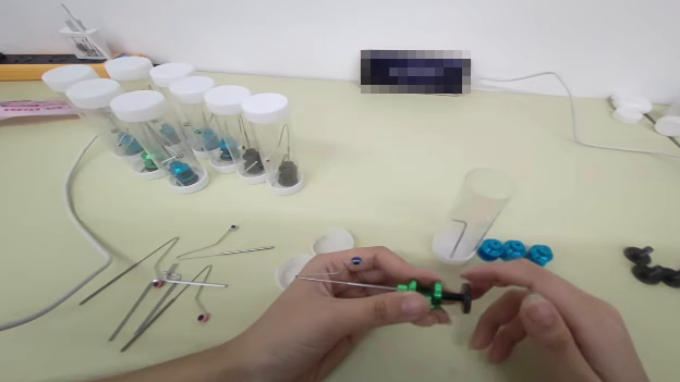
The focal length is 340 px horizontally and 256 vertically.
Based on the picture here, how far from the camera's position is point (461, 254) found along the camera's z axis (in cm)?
29.9

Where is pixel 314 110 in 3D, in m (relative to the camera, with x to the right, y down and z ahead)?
(-0.033, -0.136, 0.431)

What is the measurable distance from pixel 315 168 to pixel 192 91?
151 mm

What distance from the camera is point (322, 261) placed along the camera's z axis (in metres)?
0.252

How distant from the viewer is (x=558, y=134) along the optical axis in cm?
39.7

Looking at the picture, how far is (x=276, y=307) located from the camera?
241 millimetres

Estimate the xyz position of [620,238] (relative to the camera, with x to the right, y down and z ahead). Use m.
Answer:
(0.256, 0.059, 0.312)

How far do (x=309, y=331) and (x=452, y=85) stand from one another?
0.399 metres

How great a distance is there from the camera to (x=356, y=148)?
38.3 cm

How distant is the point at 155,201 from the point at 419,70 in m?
0.372

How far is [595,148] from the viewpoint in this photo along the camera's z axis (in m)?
0.386

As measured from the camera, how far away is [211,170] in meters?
0.377

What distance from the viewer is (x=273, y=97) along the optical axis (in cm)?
25.9

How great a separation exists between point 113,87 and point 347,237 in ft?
0.810

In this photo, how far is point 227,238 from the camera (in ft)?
1.080

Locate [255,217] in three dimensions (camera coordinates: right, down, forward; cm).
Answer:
(-7.4, 2.7, 34.1)
